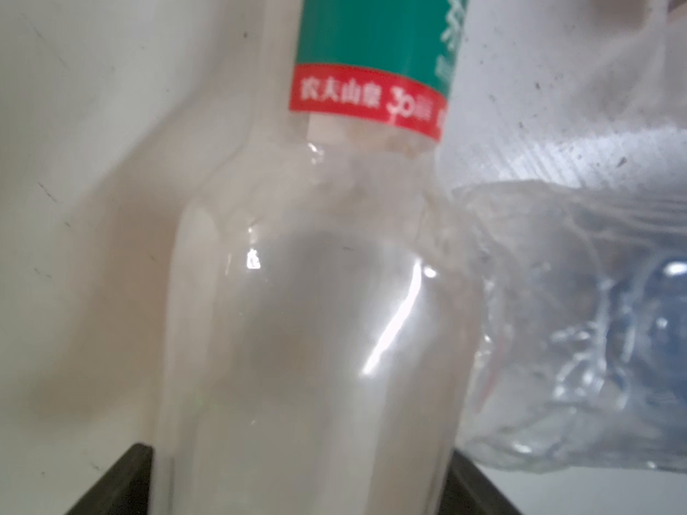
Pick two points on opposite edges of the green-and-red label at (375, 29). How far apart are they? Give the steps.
Real size: about 2.9 cm
Edges: (302, 19), (460, 41)
Size in the image = sqrt((460 - 302)^2 + (41 - 19)^2) = 160 px
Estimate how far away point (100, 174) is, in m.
0.108
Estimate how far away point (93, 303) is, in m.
0.117
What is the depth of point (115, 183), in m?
0.109
